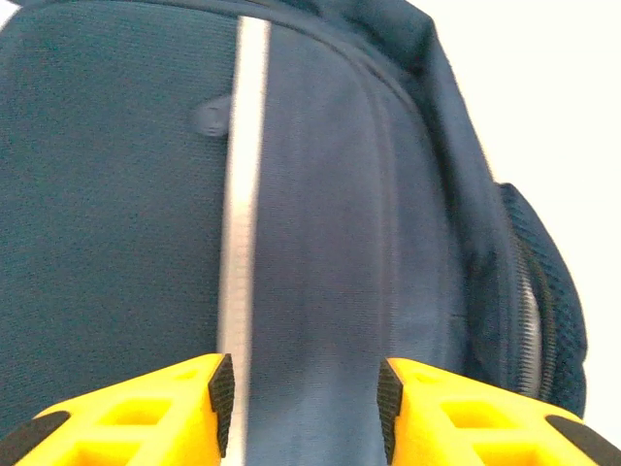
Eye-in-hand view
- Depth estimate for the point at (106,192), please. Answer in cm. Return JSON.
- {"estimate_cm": 13.5}
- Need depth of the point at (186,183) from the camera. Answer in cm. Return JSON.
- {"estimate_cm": 14.0}
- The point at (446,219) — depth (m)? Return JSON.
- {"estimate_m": 0.159}
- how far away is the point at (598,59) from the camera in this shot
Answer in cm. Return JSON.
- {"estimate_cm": 26.8}
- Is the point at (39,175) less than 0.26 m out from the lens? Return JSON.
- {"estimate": true}
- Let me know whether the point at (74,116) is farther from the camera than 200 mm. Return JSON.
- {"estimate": false}
